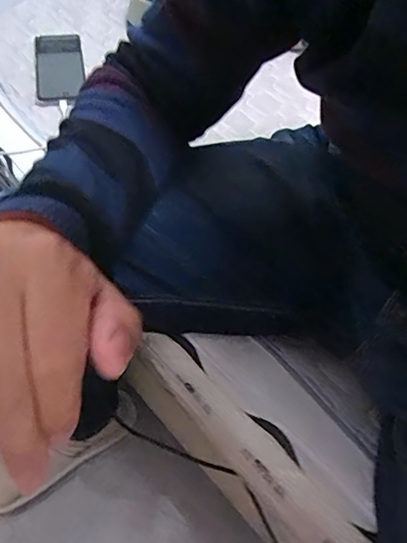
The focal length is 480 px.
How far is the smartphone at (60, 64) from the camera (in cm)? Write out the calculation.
Edges: (58, 35), (58, 102)
Real size across the view ≈ 10.5 cm
Size in pixels = 102 − 35 = 67 px
Distance from the camera = focal length × real size ÷ size in pixels = 480 × 10.5 ÷ 67 = 75.2 cm
